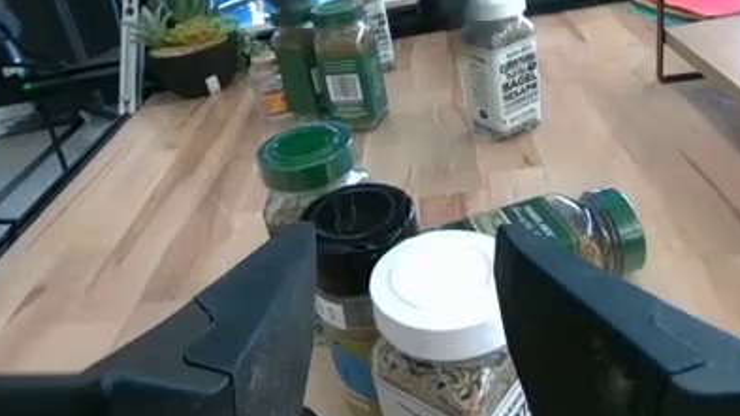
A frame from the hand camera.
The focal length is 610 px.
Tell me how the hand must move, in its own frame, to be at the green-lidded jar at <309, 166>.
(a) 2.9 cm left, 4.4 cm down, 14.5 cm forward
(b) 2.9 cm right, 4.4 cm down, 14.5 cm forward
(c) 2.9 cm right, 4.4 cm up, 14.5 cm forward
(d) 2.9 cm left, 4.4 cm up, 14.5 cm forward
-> (a)
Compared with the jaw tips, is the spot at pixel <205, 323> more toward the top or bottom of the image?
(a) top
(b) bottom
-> (b)
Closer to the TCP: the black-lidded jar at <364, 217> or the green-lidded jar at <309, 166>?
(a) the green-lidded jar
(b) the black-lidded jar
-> (b)
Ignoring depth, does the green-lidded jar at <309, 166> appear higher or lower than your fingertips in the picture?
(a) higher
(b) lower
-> (a)
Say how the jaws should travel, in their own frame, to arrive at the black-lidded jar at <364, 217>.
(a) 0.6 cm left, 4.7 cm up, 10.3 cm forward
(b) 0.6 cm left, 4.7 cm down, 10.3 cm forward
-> (b)
